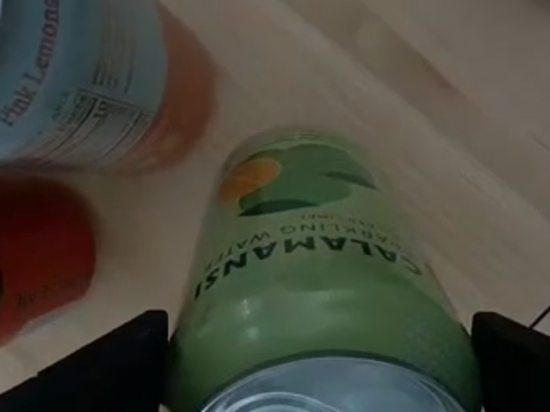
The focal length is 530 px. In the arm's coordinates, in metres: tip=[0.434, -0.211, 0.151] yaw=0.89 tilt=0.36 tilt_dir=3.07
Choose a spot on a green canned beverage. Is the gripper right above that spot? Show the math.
Green canned beverage: pixel (325, 378)
Going straight down, the gripper lands at: (324, 339)
Offset right in the image ≈ 0.003 m
Offset up in the image ≈ -0.002 m
Image right, in the arm's axes = (cos(yaw), sin(yaw)) = (cos(0.89), sin(0.89)) = (0.629, 0.777)
Image up, in the arm's axes = (-sin(yaw), cos(yaw)) = (-0.777, 0.629)
Move = offset right × image right + offset up × image up = 0.003 × (0.629, 0.777) + (-0.002) × (-0.777, 0.629) = (0.003, 0.001) m
Goal = tip + move = (0.434, -0.211) + (0.003, 0.001) = (0.437, -0.210) m
Length of the move = √(0.003² + 0.001²) = 0.003 m
Lined up (within 0.02 m)? 0.003 < 0.02, so yes
